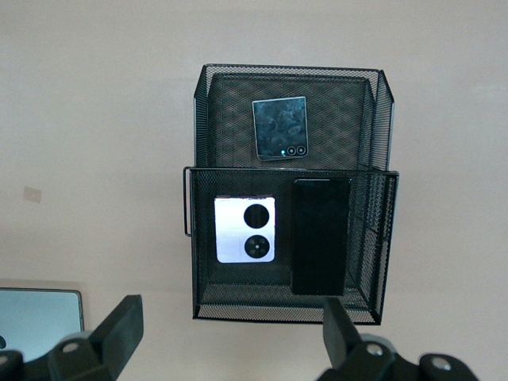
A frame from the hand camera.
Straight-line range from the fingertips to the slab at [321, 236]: 255 mm.
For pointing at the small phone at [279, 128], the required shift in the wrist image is up.
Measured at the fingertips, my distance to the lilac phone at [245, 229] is 221 mm.
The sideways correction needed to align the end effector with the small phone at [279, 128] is 46 mm to the right.
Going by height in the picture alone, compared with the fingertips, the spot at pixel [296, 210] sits higher.
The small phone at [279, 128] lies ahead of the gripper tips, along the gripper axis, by 273 mm.
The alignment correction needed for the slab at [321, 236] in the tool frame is 98 mm to the right and 25 mm down.
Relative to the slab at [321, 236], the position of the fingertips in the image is lower.
